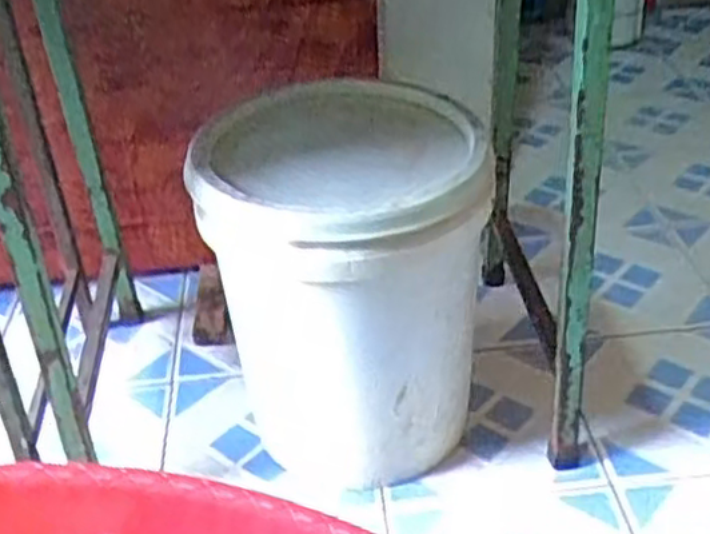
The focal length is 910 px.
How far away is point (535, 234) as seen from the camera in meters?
1.348

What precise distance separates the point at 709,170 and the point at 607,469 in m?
0.678

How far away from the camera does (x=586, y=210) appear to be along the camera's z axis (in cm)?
83.2

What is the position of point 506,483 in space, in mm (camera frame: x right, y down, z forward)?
(162, 232, 970)

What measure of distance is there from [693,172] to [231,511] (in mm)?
1266

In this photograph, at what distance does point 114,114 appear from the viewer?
1.174 meters

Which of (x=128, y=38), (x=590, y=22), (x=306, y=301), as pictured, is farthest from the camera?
(x=128, y=38)

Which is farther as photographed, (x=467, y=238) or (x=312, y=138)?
(x=312, y=138)

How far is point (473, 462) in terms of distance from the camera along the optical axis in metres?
0.993

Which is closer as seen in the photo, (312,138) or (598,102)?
(598,102)

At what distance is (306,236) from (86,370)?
1.157 ft

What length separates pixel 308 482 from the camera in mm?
1008

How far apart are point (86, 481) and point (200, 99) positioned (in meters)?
0.862

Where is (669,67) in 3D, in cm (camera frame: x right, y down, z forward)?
(59.0, -37.5, 171.0)

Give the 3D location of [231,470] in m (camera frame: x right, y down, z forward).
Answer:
(-0.140, 0.230, 1.025)

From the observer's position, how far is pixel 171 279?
4.268 feet

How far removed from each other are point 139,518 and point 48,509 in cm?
3.7

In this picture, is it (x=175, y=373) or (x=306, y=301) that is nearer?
(x=306, y=301)

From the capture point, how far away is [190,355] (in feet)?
3.899

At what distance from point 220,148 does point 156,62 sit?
0.603ft

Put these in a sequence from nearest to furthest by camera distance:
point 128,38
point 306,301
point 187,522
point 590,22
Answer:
1. point 187,522
2. point 590,22
3. point 306,301
4. point 128,38

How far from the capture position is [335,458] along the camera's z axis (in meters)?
0.978

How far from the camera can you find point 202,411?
3.586ft
